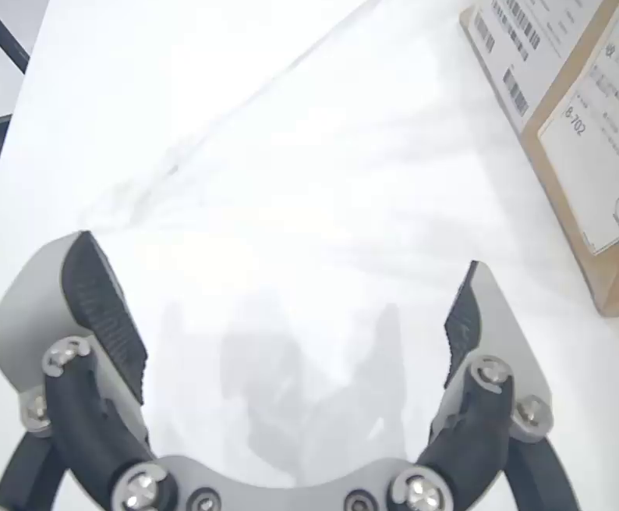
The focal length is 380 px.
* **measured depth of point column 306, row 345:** 192 millimetres
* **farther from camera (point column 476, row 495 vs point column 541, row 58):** point column 541, row 58
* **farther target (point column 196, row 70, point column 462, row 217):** point column 196, row 70
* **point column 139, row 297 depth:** 205 millimetres
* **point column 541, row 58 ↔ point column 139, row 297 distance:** 252 millimetres
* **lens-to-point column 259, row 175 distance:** 235 millimetres
